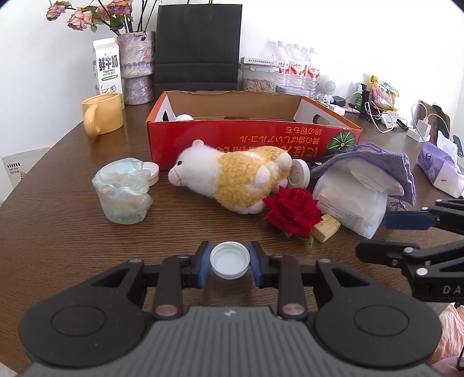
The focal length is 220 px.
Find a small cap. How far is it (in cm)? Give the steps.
Position in the image: (229, 258)
Endpoints: (229, 241), (229, 279)
Size in pixels = 279 − 241 = 38 px
Real size ≈ 2.5 cm
Distance = focal length × real size / size in pixels = 220 × 2.5 / 38 = 14.5 cm
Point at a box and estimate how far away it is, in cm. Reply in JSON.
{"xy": [231, 121], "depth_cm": 25.8}
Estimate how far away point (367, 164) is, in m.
0.200
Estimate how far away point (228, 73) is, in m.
0.580
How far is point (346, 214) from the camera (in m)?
0.204
